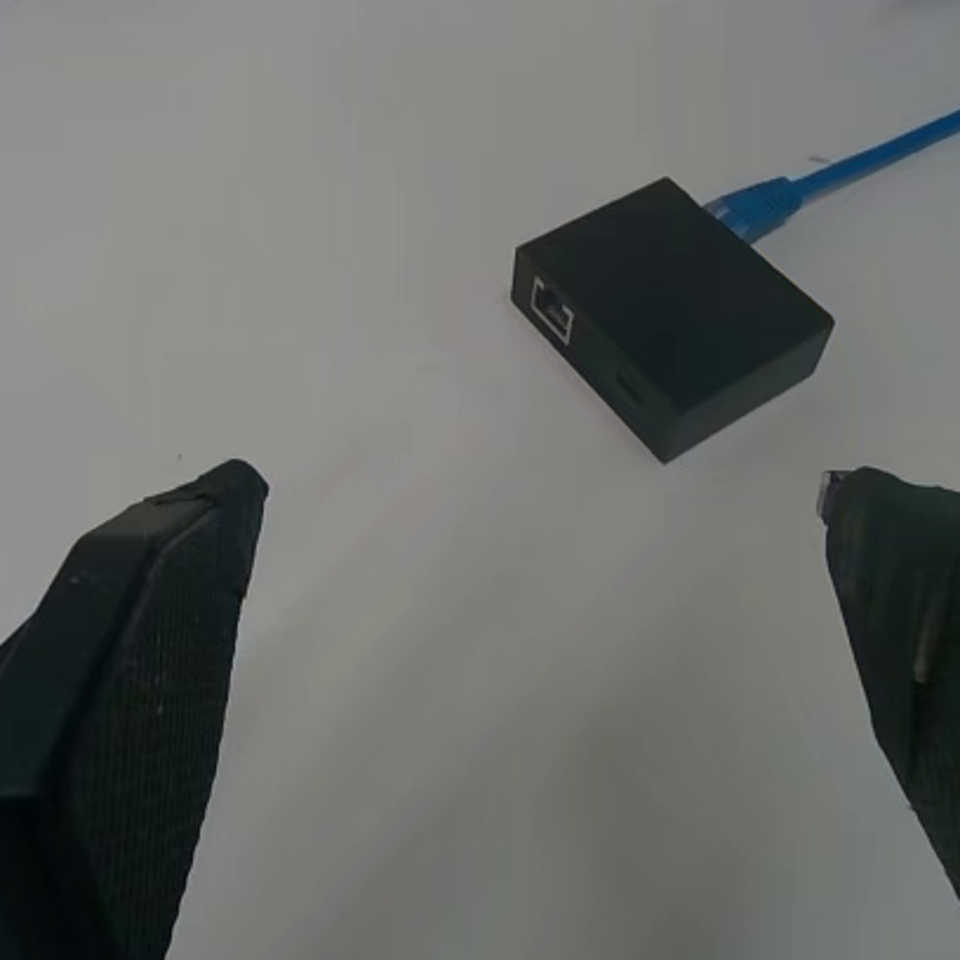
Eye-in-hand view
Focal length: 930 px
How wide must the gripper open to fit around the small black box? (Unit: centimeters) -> about 5.8 cm
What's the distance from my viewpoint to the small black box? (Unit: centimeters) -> about 19.8 cm
